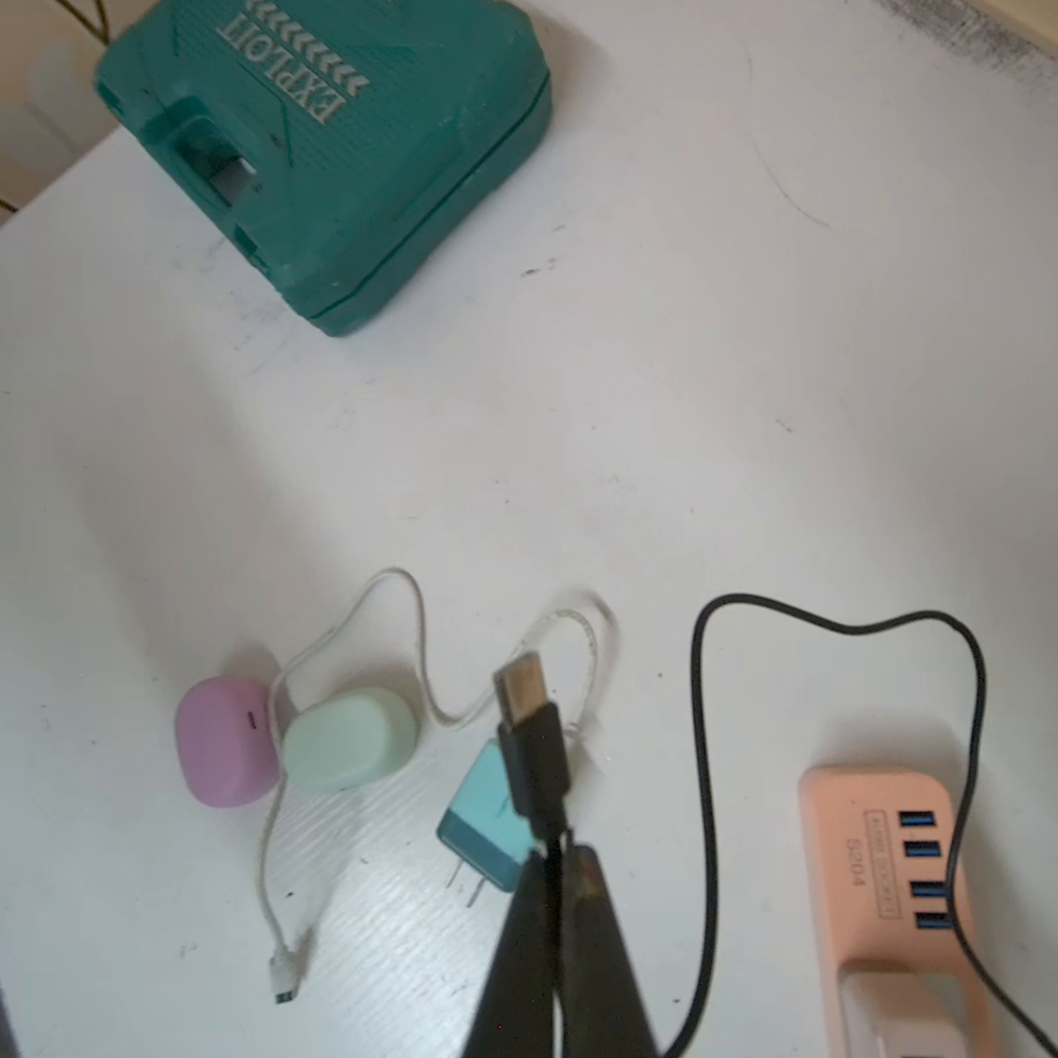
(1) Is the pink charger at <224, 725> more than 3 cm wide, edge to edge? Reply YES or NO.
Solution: YES
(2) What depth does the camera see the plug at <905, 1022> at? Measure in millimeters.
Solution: Maybe 194 mm.
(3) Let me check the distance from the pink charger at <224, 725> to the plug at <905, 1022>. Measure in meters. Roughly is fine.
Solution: Just about 0.29 m.
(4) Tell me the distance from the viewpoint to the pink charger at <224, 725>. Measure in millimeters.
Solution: Its depth is about 304 mm.
